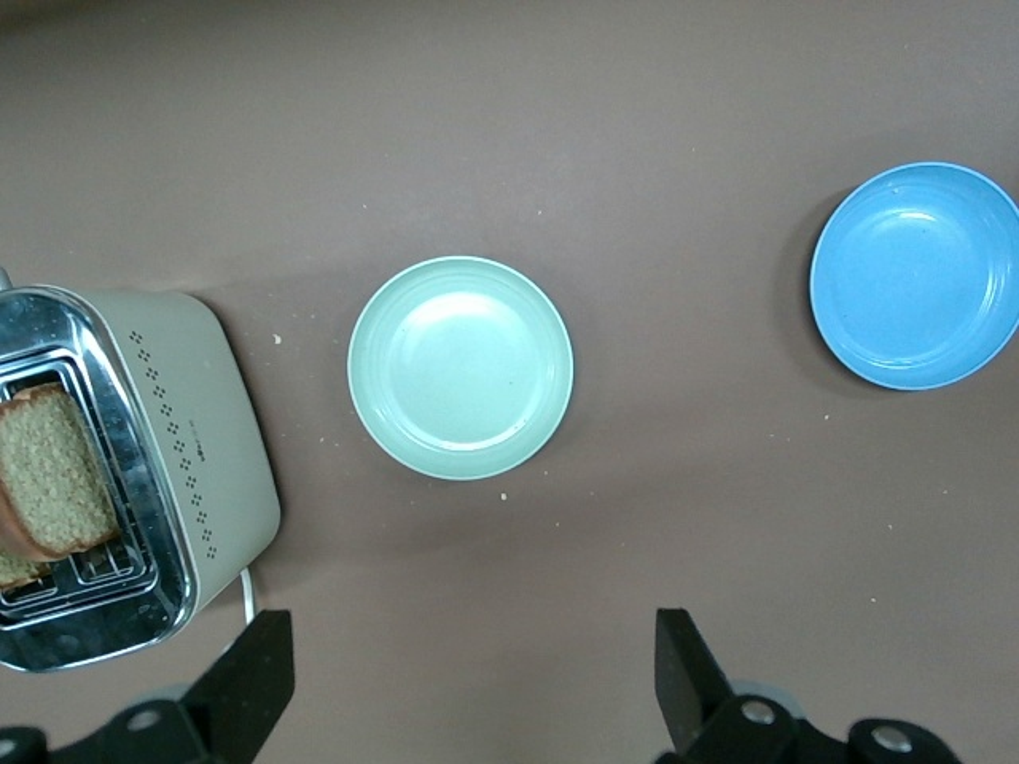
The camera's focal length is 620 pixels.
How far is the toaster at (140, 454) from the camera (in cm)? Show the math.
Real span ≈ 25.4 cm
Opposite edges: (140, 292), (140, 648)
Span in the image = 648 − 292 = 356 px
Distance from the camera = focal length × real span / span in the image = 620 × 25.4 / 356 = 44.2 cm
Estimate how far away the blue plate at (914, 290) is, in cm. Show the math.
Real span ≈ 19.7 cm
Opposite edges: (914, 164), (914, 389)
Span in the image = 389 − 164 = 225 px
Distance from the camera = focal length × real span / span in the image = 620 × 19.7 / 225 = 54.3 cm
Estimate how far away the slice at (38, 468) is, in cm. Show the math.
Real span ≈ 10.3 cm
Opposite edges: (16, 396), (65, 555)
Span in the image = √((65 − 16)² + (555 − 396)²) = 166 px
Distance from the camera = focal length × real span / span in the image = 620 × 10.3 / 166 = 38.5 cm
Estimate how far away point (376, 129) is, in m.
0.541
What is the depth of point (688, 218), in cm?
55.3
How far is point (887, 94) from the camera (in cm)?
54.0
